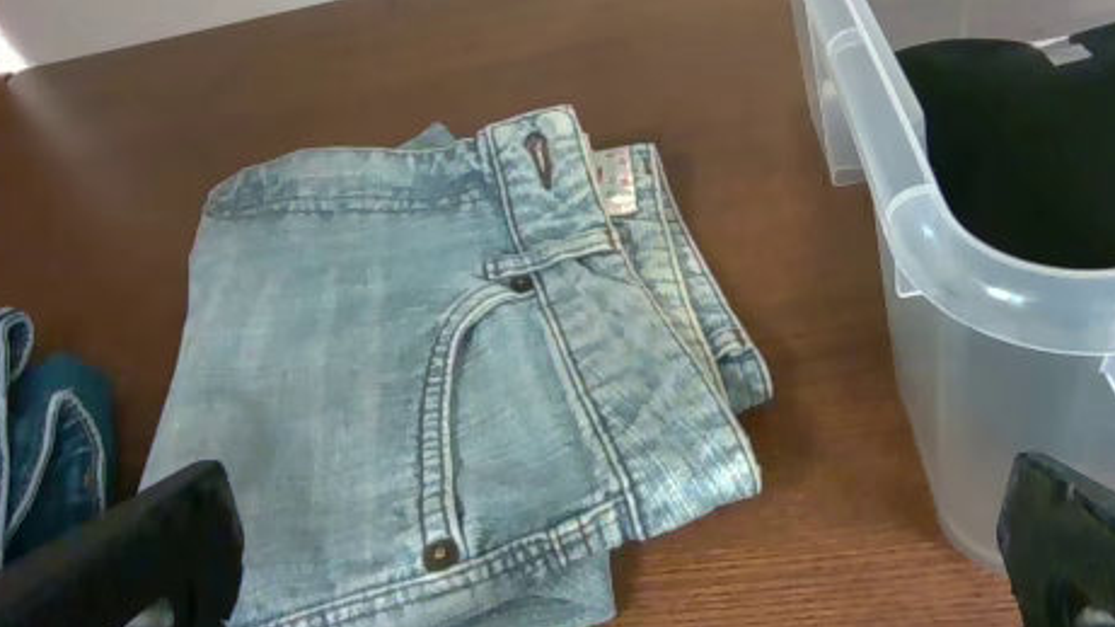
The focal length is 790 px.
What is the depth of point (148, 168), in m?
0.49
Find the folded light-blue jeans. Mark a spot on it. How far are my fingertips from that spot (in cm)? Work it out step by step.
Where the fingertips would meet: pixel (617, 501), depth ~ 9.5 cm
Folded light-blue jeans: pixel (458, 366), depth ~ 27.4 cm
Forward = object depth - fingertip depth = 27.4 - 9.5 = 17.9 cm
Right of the fingertips ~ -5.7 cm
Down from the fingertips ~ 1.6 cm
Distance = sqrt(forward**2 + right**2 + down**2) = sqrt(17.9**2 + (-5.7)**2 + 1.6**2) = 18.9 cm
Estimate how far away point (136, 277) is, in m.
0.41
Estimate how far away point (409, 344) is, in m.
0.28
